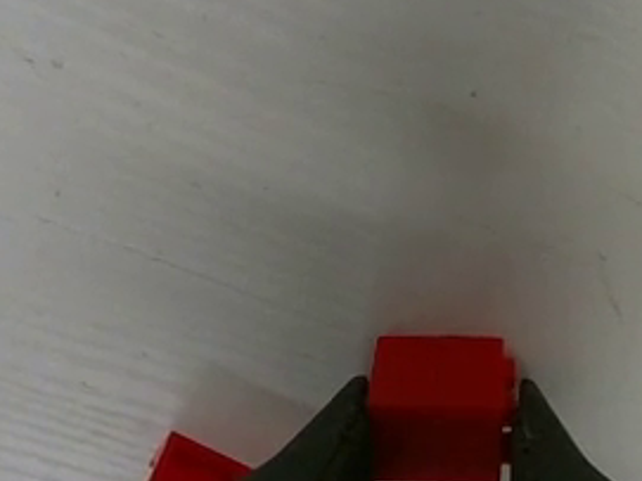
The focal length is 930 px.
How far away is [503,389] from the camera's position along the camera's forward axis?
0.434 feet

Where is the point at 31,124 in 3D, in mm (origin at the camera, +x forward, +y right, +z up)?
(135, -38, 15)

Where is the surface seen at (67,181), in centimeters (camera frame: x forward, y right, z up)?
(13.9, -3.5, 0.8)

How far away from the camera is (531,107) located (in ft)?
0.391

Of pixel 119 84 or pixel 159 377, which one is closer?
pixel 119 84

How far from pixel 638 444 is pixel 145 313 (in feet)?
0.269

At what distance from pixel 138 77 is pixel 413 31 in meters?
0.037

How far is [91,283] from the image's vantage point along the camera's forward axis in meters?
0.148

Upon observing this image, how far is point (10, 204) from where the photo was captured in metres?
0.143

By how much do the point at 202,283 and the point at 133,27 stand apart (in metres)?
0.039

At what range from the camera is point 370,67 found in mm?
121

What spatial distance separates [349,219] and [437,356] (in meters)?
0.025

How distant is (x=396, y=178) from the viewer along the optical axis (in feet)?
0.422

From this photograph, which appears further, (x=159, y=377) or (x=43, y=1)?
(x=159, y=377)

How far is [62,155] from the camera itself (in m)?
0.136

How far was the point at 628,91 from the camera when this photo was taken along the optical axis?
0.378 feet

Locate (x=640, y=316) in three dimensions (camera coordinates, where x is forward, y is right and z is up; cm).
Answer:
(13.3, 4.8, -1.1)

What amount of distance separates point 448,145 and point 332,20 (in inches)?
0.87

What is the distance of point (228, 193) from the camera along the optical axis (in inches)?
5.31
